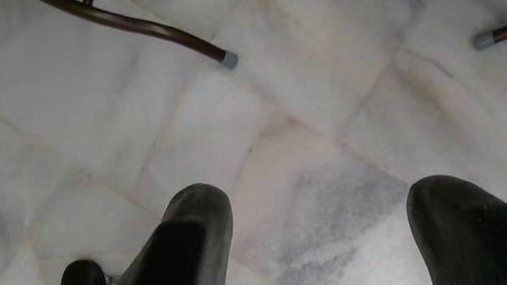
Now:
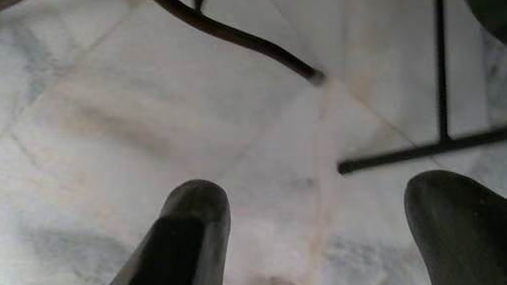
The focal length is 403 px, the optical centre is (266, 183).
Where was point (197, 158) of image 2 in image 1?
[312, 149]
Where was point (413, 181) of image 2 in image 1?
on the gripper
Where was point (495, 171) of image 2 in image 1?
out of view
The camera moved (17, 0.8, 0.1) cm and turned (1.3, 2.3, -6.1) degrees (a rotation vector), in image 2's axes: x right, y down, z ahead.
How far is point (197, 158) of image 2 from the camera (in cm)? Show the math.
Same point in image 1: (312, 149)
Lens distortion: small
Corrected for the turn = (312, 149) rotated by (-1.3, -2.3, 6.1) degrees = (298, 162)
Disparity in x = 298 - 197 = 101 px
Pixels from centre = 298 - 266 = 32 px
Depth = (focal length * move right - pixels from centre * move ahead) / disparity = (403 * 17 - 32 * 0.1) / 101 = (6851 - 3.2) / 101 = 6847.8 / 101 = 67.8 cm
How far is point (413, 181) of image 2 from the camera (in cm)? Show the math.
Same point in image 1: it moves with the camera, so can't triangulate
Estimated depth ~ 10.1 cm
